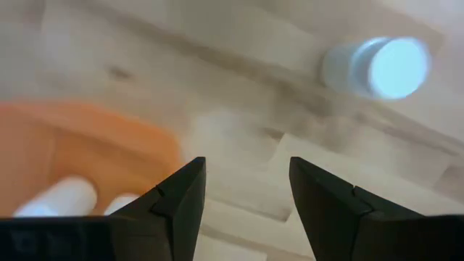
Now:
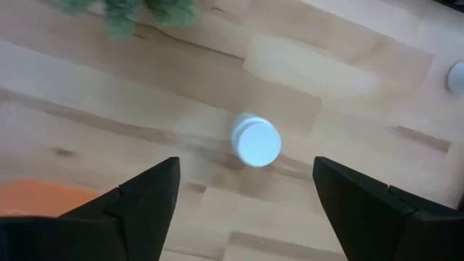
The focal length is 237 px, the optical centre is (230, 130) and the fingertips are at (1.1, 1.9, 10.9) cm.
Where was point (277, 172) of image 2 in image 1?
[370, 125]
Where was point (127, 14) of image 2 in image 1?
out of view
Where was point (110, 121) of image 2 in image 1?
[176, 36]
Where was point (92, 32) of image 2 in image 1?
out of view
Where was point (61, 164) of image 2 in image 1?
[115, 87]
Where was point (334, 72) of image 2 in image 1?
out of view
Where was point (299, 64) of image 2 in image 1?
out of view
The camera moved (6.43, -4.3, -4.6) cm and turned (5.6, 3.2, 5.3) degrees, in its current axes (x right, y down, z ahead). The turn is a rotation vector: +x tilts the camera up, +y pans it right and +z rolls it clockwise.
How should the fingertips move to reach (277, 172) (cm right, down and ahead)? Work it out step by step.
Same point in image 1: (370, 125)
Lens distortion: small
With the camera's turn undone = (370, 125) rotated by (-5.6, -3.2, -5.3) degrees = (353, 136)
Disparity in x = 353 - 277 = 76 px
Pixels from centre = 353 - 230 = 123 px
Depth = (focal length · move right - pixels from centre · move ahead) / disparity = (237 · 6.43 - 123 · (-4.6)) / 76 = (1523.91 - (-565.8)) / 76 = 2089.71 / 76 = 27.5 cm
Right of the camera = (x - centre x) · depth / focal length = (277 - 230) · 27.5 / 237 = 5.5 cm
Down from the camera = (y - centre y) · depth / focal length = (172 - 130) · 27.5 / 237 = 4.9 cm
From the fingertips = (right, down, depth) - fingertips = (5.5, 4.9, 27.5) - (1.1, 1.9, 10.9) = (4.4, 3.0, 16.6) cm
If I closed now, would that point be between the fingertips? no
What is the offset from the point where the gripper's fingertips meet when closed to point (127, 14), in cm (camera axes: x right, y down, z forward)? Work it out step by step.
Same point in image 1: out of view, so can't triangulate
Depth ≈ 15.0 cm
Right of the camera = (x - centre x) · depth / focal length = (127 - 230) · 15.0 / 237 = -6.5 cm
Down from the camera = (y - centre y) · depth / focal length = (14 - 130) · 15.0 / 237 = -7.3 cm
From the fingertips = (right, down, depth) - fingertips = (-6.5, -7.3, 15.0) - (1.1, 1.9, 10.9) = (-7.6, -9.2, 4.1) cm
If I closed now, would that point be between the fingertips? no
